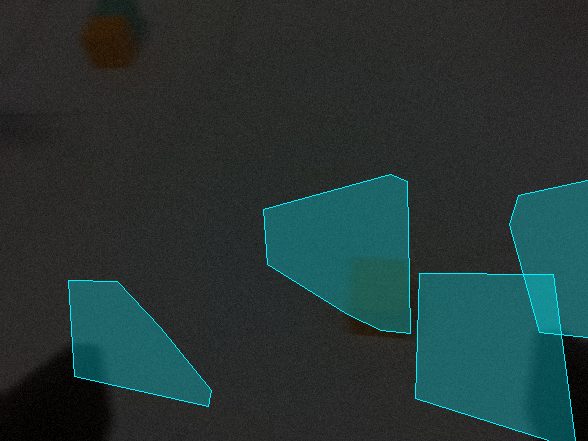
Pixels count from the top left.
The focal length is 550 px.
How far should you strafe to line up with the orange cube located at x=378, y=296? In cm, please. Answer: right 5.3 cm
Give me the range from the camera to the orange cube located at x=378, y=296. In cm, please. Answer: 36.3 cm
